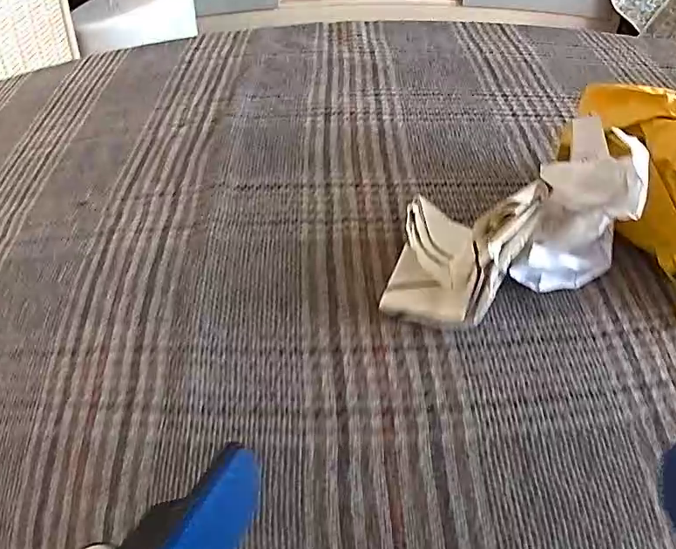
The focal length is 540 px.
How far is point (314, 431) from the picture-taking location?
7.51 inches

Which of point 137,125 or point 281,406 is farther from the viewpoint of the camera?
point 137,125

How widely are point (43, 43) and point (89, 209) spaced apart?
2.883ft

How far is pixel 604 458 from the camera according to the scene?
17.1 centimetres

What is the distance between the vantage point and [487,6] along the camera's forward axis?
4.404 ft

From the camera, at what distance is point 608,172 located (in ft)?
0.641

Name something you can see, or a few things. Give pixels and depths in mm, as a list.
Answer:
- plaid tablecloth (114,262): 260 mm

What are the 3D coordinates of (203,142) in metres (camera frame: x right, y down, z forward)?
(-0.088, -0.083, 0.328)

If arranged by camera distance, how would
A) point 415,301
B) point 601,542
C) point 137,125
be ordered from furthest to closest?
point 137,125 > point 415,301 > point 601,542

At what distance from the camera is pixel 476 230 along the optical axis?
0.215m

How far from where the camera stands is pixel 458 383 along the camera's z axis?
20.0cm

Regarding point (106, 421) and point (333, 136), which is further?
point (333, 136)

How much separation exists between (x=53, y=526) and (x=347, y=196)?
0.210 metres

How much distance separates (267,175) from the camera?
0.298 m

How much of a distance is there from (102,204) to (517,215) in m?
0.231

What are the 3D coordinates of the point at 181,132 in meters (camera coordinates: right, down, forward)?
(-0.107, -0.093, 0.340)

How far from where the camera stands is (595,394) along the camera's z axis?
0.190 metres

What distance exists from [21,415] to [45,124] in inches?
10.59
